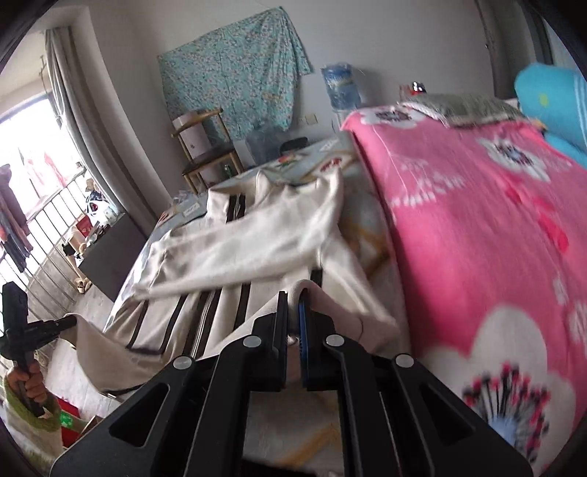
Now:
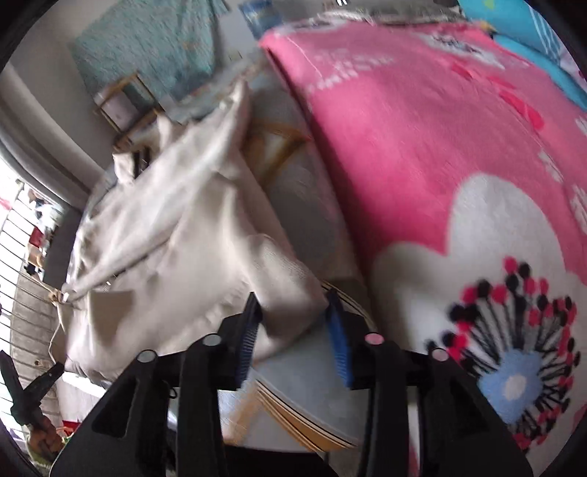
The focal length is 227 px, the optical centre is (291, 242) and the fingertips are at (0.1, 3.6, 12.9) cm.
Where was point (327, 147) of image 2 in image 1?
[405, 263]
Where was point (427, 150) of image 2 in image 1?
[473, 284]
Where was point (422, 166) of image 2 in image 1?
[467, 297]
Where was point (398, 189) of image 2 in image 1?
[448, 311]
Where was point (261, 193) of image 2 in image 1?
[367, 281]
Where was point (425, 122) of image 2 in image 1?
[477, 259]
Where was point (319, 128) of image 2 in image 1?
[400, 244]
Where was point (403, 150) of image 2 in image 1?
[457, 281]
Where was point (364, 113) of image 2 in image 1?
[436, 243]
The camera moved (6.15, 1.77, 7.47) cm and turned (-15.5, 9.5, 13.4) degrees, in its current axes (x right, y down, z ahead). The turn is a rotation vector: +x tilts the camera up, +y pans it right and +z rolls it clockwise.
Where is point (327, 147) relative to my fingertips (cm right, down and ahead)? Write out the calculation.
In image 1: (405, 263)
Lens distortion: too large to triangulate
Depth by eye ≈ 21.5 cm
Right of the camera ≈ 3.8 cm
Down from the camera ≈ -9.8 cm
From the fingertips = (right, down, depth) - fingertips = (3.8, -9.8, 21.5) - (0.1, 3.6, 12.9) = (3.7, -13.4, 8.6) cm
If I closed now, would that point be between the fingertips? no
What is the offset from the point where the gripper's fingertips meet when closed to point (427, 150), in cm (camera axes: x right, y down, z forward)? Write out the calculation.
In image 1: (473, 284)
Lens distortion: too large to triangulate
Depth by eye ≈ 13.7 cm
Right of the camera ≈ 10.2 cm
Down from the camera ≈ -6.9 cm
From the fingertips = (right, down, depth) - fingertips = (10.2, -6.9, 13.7) - (0.1, 3.6, 12.9) = (10.1, -10.5, 0.8) cm
If I closed now, would that point be between the fingertips? no
